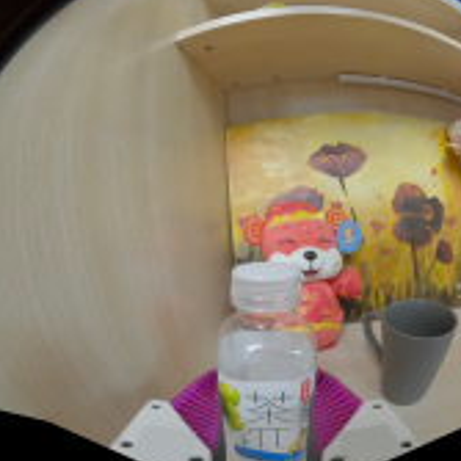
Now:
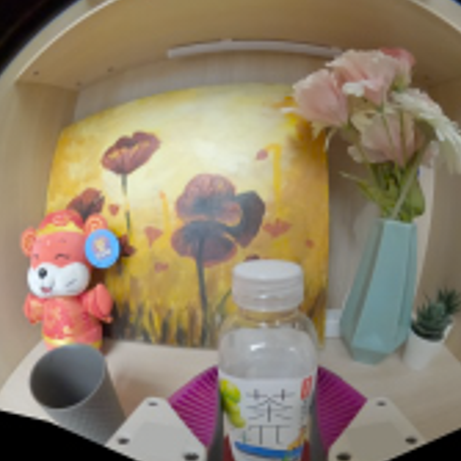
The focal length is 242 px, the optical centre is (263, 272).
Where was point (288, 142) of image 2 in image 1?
[443, 163]
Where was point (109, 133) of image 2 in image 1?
[307, 139]
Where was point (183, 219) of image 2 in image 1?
[399, 215]
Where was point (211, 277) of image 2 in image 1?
[421, 256]
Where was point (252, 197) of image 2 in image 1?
[436, 200]
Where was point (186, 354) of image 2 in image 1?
hidden
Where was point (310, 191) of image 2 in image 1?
out of view
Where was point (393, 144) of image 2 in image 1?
out of view
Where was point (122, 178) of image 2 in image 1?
[340, 180]
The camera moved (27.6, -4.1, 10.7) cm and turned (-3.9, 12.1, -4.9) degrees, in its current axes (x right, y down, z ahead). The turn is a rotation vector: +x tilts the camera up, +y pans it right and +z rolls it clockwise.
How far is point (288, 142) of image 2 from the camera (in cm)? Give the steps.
In image 1: (443, 163)
Lens distortion: too large to triangulate
Depth ≈ 29.5 cm
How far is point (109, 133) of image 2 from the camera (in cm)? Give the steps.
In image 1: (307, 139)
Lens distortion: too large to triangulate
Depth ≈ 28.5 cm
